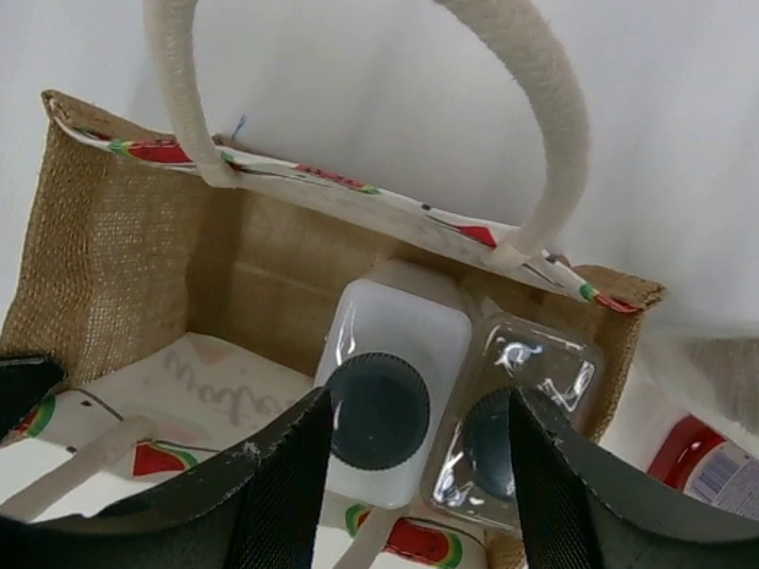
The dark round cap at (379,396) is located 2.9 centimetres from the end effector's fingertips.
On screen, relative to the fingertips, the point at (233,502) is lower.
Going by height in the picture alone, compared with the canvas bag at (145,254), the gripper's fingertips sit lower.
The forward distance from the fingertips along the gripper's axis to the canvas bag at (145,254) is 10.4 centimetres.
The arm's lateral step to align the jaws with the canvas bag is 12.4 centimetres left.
